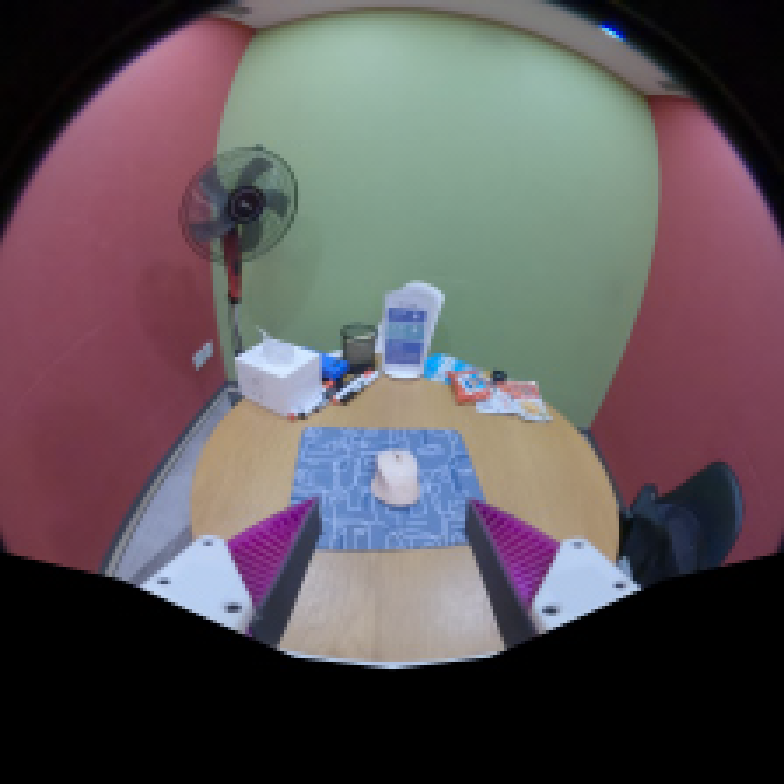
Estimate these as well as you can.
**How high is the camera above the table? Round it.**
39 cm

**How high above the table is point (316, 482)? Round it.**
0 cm

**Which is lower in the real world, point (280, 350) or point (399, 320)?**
point (280, 350)

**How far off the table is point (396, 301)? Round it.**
18 cm

